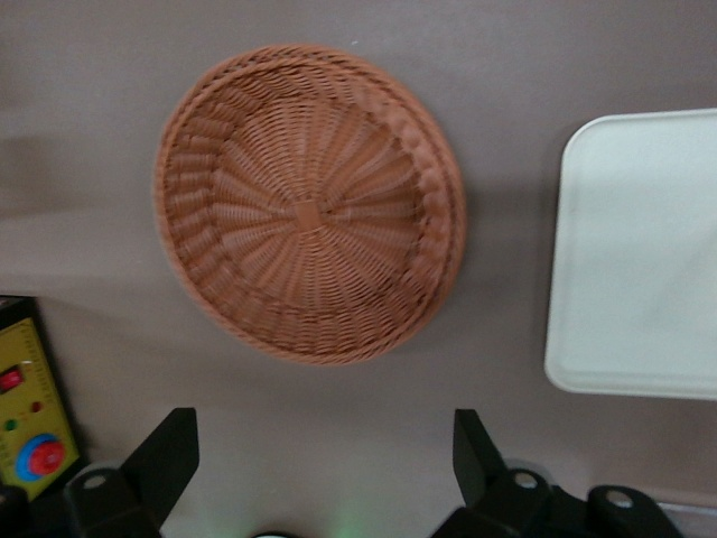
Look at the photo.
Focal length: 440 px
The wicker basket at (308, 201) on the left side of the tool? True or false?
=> true
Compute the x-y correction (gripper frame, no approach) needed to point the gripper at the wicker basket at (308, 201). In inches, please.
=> 1.5 inches left, then 3.1 inches up
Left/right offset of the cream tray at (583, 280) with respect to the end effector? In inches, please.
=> 8.8 inches right
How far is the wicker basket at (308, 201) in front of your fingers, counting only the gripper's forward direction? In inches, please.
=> approx. 11.1 inches
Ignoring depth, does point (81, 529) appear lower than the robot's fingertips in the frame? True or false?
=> true
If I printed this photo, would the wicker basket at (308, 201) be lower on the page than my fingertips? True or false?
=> false
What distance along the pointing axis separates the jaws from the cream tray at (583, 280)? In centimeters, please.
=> approx. 25.1 centimeters
